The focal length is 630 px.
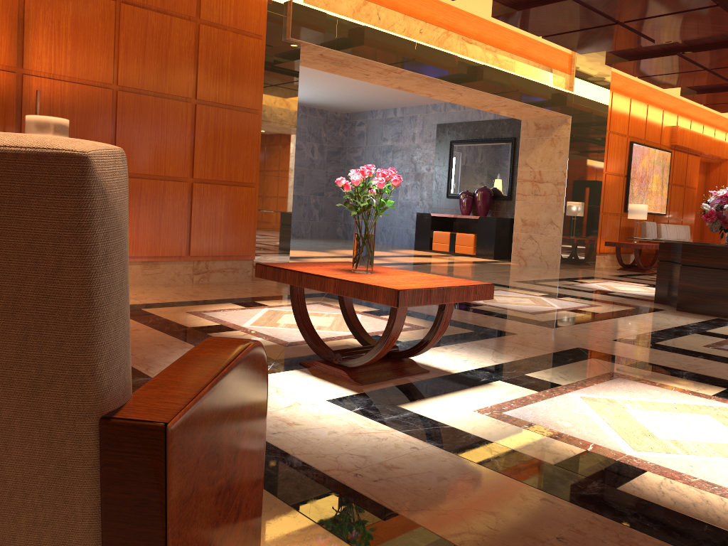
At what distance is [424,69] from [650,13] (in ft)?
9.21

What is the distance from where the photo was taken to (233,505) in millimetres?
1225

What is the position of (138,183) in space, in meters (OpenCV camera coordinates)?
(-2.17, -0.62, 6.07)

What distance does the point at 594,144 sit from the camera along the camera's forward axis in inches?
466

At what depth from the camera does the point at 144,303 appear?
5.21m

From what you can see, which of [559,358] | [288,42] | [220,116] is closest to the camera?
[559,358]

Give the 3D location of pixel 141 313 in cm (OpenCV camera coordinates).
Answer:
(-167, 50, 473)

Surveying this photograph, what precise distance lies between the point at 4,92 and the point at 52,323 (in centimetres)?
524

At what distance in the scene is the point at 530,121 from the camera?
11.8 m

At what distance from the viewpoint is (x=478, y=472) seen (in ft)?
7.16

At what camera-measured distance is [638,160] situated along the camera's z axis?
43.1 feet

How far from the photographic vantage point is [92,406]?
2.94ft

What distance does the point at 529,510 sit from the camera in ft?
6.29

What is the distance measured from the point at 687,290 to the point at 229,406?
6554 mm

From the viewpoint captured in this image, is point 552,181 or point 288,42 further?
point 552,181

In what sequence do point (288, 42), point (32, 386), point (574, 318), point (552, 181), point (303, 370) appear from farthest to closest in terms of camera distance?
point (552, 181)
point (288, 42)
point (574, 318)
point (303, 370)
point (32, 386)

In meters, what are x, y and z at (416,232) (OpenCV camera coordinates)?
(1.20, -0.36, 14.30)

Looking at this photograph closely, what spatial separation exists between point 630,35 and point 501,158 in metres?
5.60

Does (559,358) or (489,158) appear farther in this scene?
(489,158)

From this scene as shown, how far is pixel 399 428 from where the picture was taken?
2576mm

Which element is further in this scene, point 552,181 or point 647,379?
point 552,181

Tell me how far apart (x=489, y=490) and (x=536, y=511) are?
18 cm

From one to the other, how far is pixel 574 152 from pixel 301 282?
9.23m
